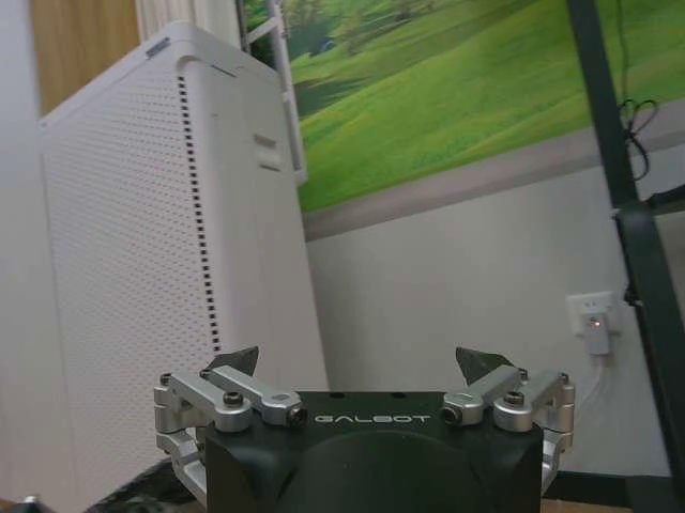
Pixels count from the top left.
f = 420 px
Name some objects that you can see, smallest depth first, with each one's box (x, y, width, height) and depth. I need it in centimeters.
1. black metal frame: [567, 0, 118, 503], 58.3 cm
2. white air purifier: [41, 22, 287, 484], 74.3 cm
3. black cable: [616, 0, 43, 182], 81.4 cm
4. white power adapter: [580, 313, 31, 42], 82.1 cm
5. white wall socket: [566, 292, 55, 45], 83.5 cm
6. green landscape picture: [284, 0, 401, 212], 108.4 cm

